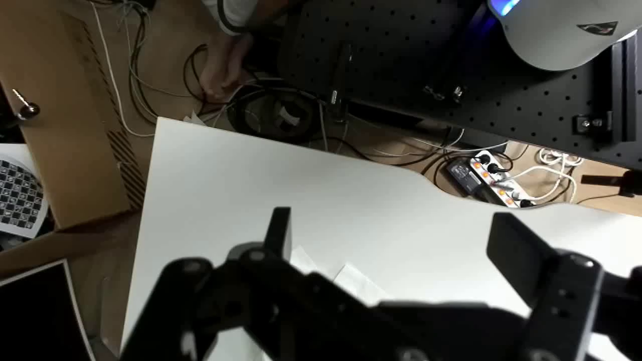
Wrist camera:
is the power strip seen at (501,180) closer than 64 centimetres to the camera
no

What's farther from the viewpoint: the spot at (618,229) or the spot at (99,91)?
the spot at (99,91)

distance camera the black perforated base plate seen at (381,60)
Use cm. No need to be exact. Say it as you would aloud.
fifty-five centimetres

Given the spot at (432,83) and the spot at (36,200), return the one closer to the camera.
the spot at (432,83)

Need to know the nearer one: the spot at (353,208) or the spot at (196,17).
the spot at (353,208)

